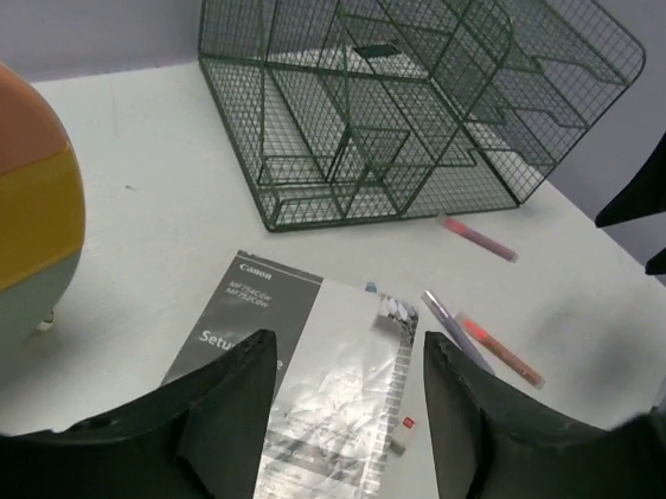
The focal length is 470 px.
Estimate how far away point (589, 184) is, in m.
0.787
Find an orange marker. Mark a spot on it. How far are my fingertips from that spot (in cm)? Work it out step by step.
Where the fingertips would meet: pixel (347, 341), depth ~ 14.9 cm
Orange marker: pixel (474, 331), depth ~ 51.1 cm
Forward = object depth - fingertip depth = 51.1 - 14.9 = 36.2 cm
Right of the fingertips ~ 12.6 cm
Down from the fingertips ~ 3.0 cm
Straight-line distance = sqrt(forward**2 + right**2 + down**2) = sqrt(36.2**2 + 12.6**2 + 3.0**2) = 38.4 cm
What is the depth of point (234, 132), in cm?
55.2
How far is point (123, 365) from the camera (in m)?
0.359
